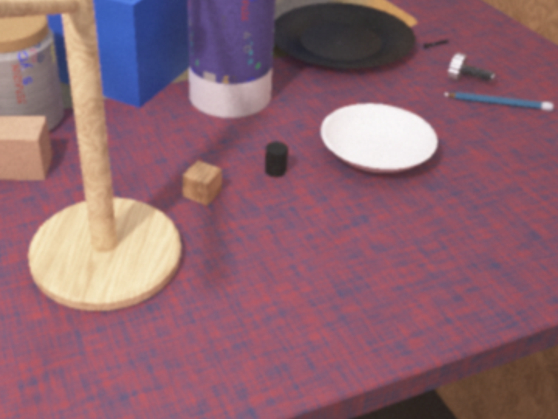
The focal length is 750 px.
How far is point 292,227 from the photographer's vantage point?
2.149 feet

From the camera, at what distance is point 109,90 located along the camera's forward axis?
79.2 centimetres

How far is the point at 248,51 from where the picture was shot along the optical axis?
0.74 metres

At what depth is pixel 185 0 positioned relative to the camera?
79.6 cm

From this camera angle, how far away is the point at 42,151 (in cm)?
67.2

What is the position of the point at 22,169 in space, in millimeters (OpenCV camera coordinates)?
(-238, -36, 674)

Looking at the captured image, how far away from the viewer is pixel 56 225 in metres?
0.62

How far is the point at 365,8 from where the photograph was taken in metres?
0.96

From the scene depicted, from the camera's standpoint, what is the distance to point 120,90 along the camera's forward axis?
2.573 ft

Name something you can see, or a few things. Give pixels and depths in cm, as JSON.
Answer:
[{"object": "bowl", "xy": [378, 137], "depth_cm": 75.8}, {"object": "box", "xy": [10, 148], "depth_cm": 65.8}, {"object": "pencil", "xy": [501, 101], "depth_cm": 81.7}]
